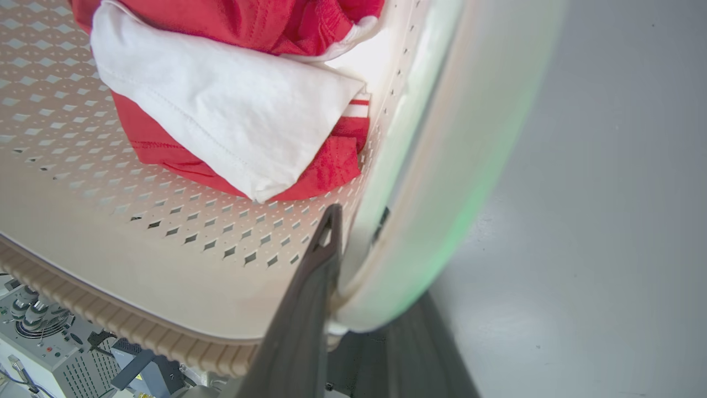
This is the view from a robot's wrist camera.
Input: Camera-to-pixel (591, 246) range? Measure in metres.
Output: 0.322
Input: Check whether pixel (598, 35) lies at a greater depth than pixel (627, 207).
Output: No.
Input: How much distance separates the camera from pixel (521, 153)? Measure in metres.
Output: 0.305
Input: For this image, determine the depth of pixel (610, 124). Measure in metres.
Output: 0.275
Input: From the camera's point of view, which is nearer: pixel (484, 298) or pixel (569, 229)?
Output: pixel (569, 229)
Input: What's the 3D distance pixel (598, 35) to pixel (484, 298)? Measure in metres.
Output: 0.334
